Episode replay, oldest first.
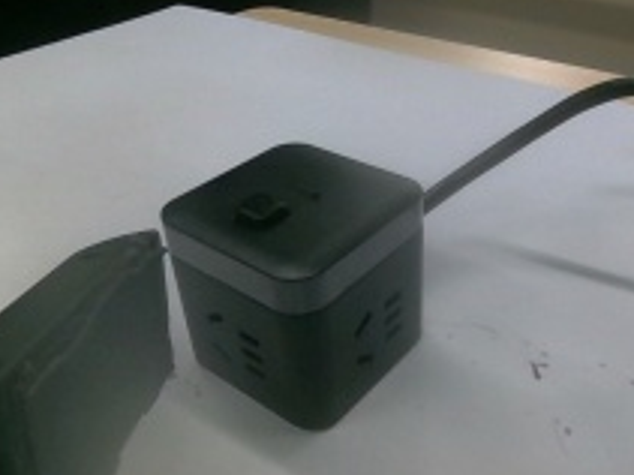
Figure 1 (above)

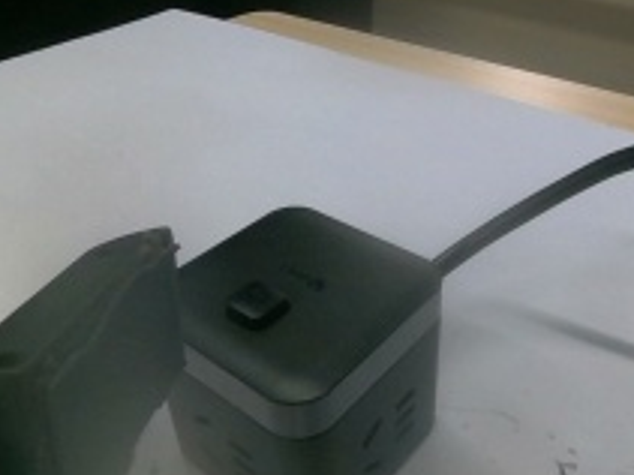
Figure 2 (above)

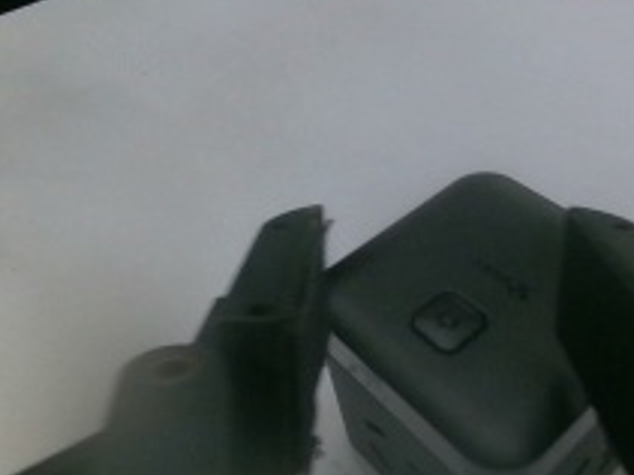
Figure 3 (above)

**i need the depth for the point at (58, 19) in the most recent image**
40.9 centimetres

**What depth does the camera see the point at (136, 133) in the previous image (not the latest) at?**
37.8 centimetres

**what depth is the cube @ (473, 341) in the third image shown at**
12.3 centimetres

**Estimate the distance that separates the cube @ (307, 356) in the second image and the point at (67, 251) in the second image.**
17.5 centimetres

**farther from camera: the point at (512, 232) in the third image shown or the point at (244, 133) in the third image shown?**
The point at (244, 133) in the third image shown

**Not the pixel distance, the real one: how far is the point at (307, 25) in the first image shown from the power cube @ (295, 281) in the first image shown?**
48.1 centimetres

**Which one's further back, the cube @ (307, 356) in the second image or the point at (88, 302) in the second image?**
The cube @ (307, 356) in the second image

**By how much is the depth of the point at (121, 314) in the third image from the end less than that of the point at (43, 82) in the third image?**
27.7 centimetres

